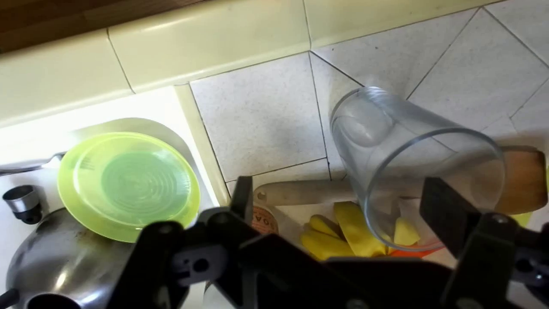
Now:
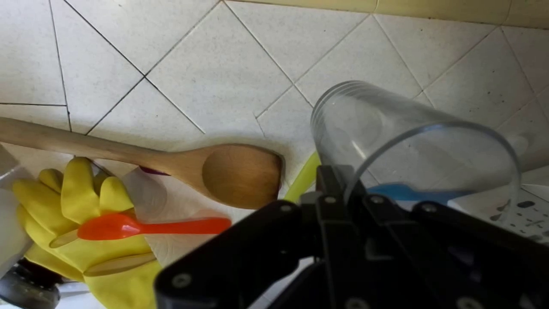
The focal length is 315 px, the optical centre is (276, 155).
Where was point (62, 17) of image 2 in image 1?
[322, 77]
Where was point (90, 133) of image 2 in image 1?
[346, 176]
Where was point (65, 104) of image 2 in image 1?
[325, 157]
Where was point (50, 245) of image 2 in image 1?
hidden
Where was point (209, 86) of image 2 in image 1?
[463, 101]
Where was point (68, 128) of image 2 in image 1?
[329, 177]
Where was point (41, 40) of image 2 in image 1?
[305, 105]
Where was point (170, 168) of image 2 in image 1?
hidden
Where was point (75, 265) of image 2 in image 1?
hidden
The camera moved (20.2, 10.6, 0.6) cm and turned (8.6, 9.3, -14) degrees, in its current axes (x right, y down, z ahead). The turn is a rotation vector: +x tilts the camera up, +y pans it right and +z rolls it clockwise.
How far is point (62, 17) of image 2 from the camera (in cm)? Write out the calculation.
Match in image 1: (322, 77)
Lens distortion: small
With the camera's turn undone = (322, 77) rotated by (-8.6, -9.3, 14) degrees = (282, 133)
Parallax in x = 282 - 62 = 220 px
Pixels from centre = 282 - 276 = 6 px
Depth = (focal length · move right - pixels from centre · move ahead) / parallax = (315 · 20.2 - 6 · 0.6) / 220 = (6363 - 3.6) / 220 = 6359.4 / 220 = 28.9 cm
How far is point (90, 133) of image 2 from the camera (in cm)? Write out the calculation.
Match in image 1: (346, 176)
Lens distortion: small
With the camera's turn undone = (346, 176) rotated by (-8.6, -9.3, 14) degrees = (282, 233)
Parallax in x = 282 - 90 = 192 px
Pixels from centre = 282 - 276 = 6 px
Depth = (focal length · move right - pixels from centre · move ahead) / parallax = (315 · 20.2 - 6 · 0.6) / 192 = (6363 - 3.6) / 192 = 6359.4 / 192 = 33.1 cm
